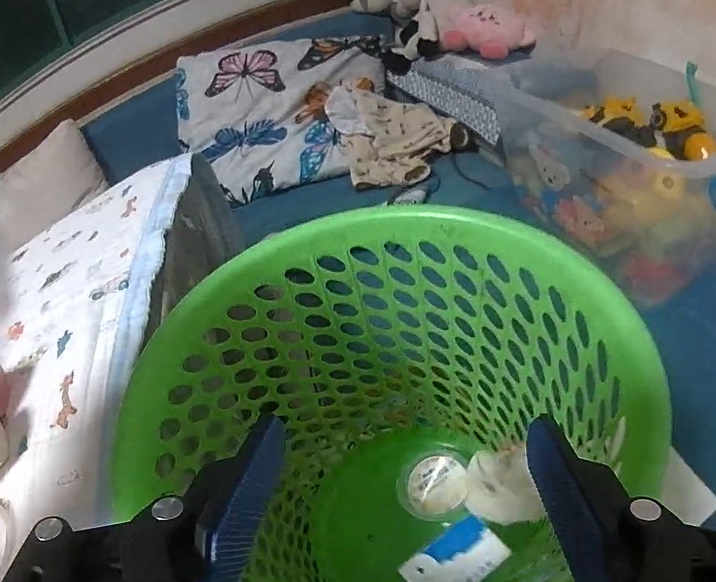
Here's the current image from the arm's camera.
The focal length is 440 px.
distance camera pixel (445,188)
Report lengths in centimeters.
87.8 centimeters
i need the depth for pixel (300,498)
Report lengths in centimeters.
35.3 centimeters
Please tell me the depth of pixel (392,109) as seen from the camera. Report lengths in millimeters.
986 millimeters
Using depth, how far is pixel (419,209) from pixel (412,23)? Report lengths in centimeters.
103.4 centimeters
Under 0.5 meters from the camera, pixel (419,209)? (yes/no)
Yes
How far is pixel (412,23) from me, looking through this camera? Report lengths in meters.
1.049 meters
